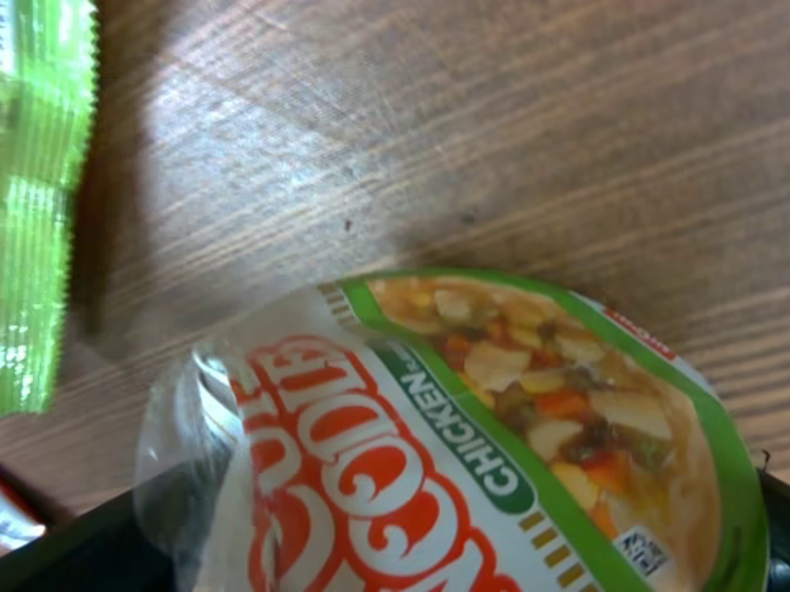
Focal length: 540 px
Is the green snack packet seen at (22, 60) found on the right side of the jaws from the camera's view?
No.
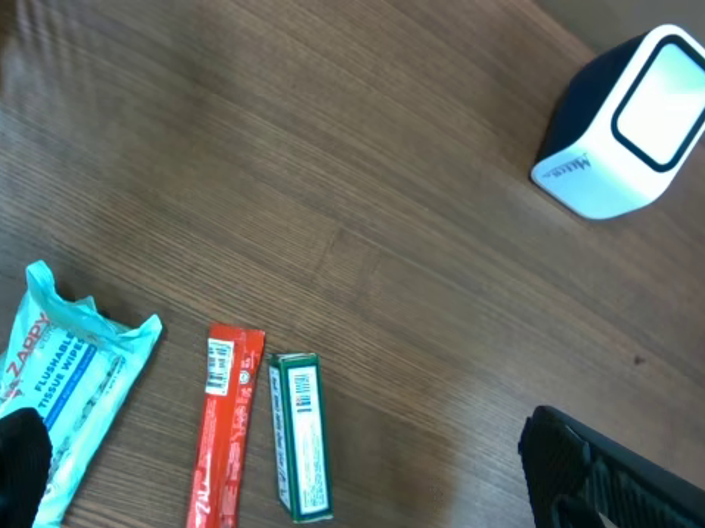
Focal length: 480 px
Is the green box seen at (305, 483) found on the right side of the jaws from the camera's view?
Yes.
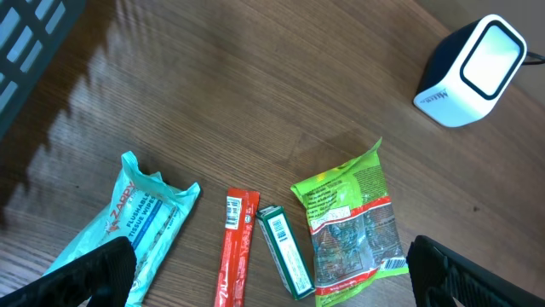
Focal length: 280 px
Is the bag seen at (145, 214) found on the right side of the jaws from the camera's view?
No.
